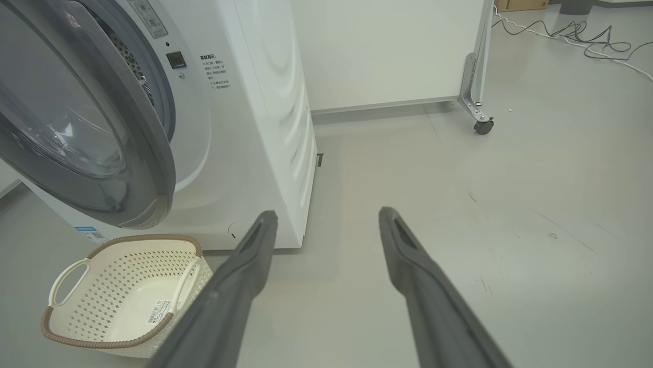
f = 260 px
Prompt: which is deeper the surface at (585, 292) or the surface at (118, 301)
Response: The surface at (118, 301)

Prompt: Q: distance between the surface at (487, 108) and the surface at (384, 23)? In centimetres, please. No need to be exact.
Response: 55 cm

Prompt: Tell me the distance from the viewpoint to the surface at (487, 108). In centimetres, please. No need to be exact.
Response: 103 cm

Prompt: Which of the two, the surface at (490, 175) or the surface at (591, 306), is further from the camera?
Response: The surface at (490, 175)

Prompt: I need to know which is nearer the camera, the surface at (570, 319) or the surface at (384, 23).
Response: The surface at (570, 319)

